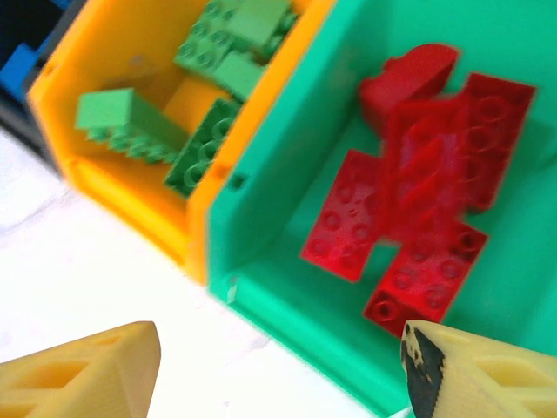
Q1. Estimate the true distance between the green bin at 261,244 and the adjoining orange bin at 130,187. [cm] Return JSON.
A1. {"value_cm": 8.1}

Q2. Give the depth of the green bin at 261,244 relative to the camera. [cm] Return JSON.
A2. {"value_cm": 18.2}

Q3. Estimate the distance from the camera to the adjoining orange bin at 130,187. [cm] Return JSON.
A3. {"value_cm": 19.2}

Q4. Is the camera closer to the spot at 297,241 than to the spot at 359,387? Return JSON.
A4. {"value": false}

Q5. When you look at this picture and think about how far things are from the camera, which would you say is nearer, the spot at 85,177 or the spot at 42,274? Return JSON.
A5. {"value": "spot at 85,177"}

Q6. Need to know how much deeper the spot at 43,205 is than the spot at 269,43. [cm] Return JSON.
A6. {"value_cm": 6.7}

Q7. How far back from the lens is the spot at 540,150, in cm? Return JSON.
A7. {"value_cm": 17.4}

Q8. How far are the spot at 297,241 and the spot at 42,274 from each other, in cm? Return JSON.
A8. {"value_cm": 19.7}

